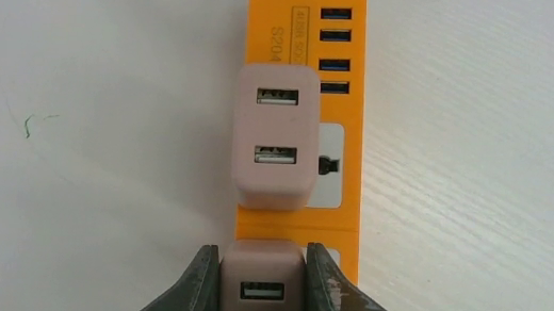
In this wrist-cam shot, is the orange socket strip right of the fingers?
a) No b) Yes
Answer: b)
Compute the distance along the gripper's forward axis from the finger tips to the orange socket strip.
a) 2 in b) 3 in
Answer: b)
